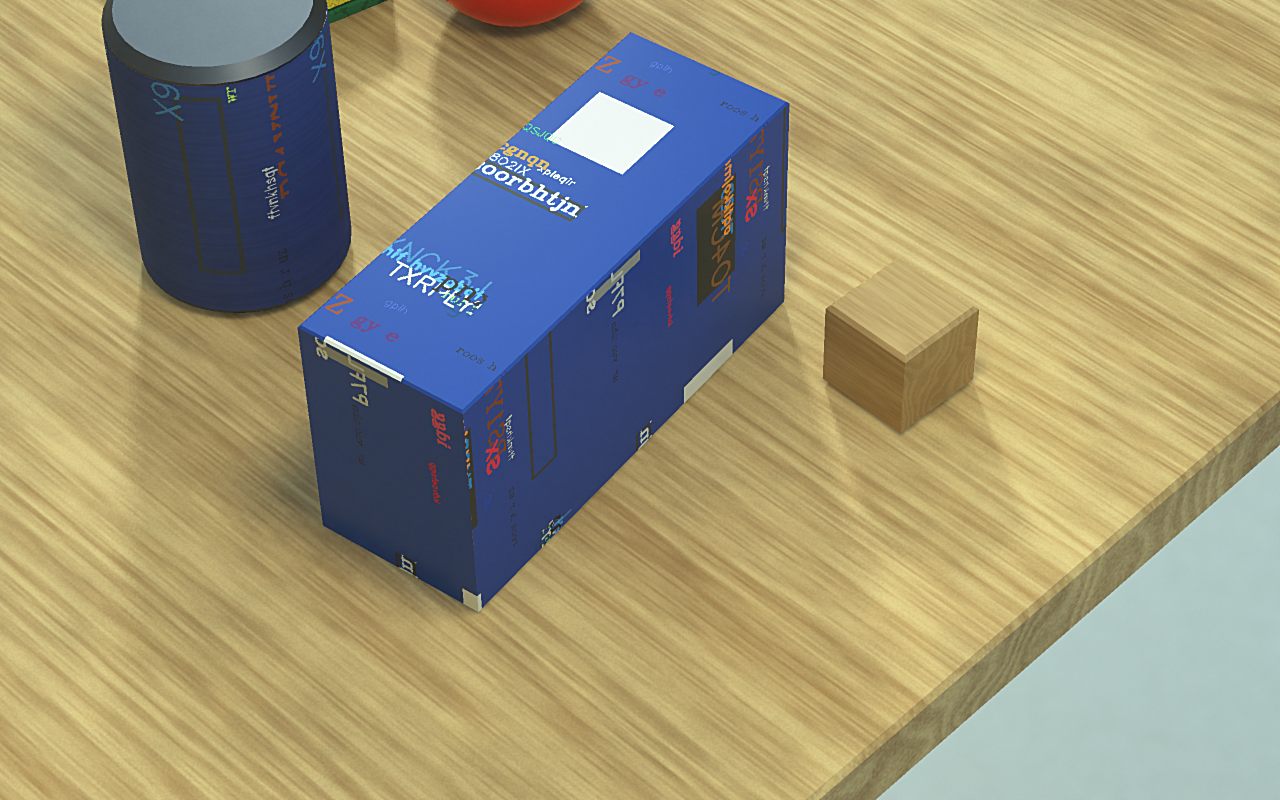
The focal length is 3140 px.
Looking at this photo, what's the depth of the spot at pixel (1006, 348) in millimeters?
Measured from the camera, the spot at pixel (1006, 348) is 1068 millimetres away.
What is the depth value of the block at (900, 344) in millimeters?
The block at (900, 344) sits 1019 millimetres from the camera.
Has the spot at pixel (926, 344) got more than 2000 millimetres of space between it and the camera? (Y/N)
N.
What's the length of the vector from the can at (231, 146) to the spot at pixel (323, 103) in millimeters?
The estimated distance from the spot at pixel (323, 103) to the can at (231, 146) is 37 millimetres.
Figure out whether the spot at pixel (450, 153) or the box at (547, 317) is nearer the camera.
Checking the box at (547, 317) against the spot at pixel (450, 153), the one with less depth is the box at (547, 317).
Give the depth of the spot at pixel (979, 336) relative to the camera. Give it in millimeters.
The estimated depth of the spot at pixel (979, 336) from the camera is 1072 millimetres.
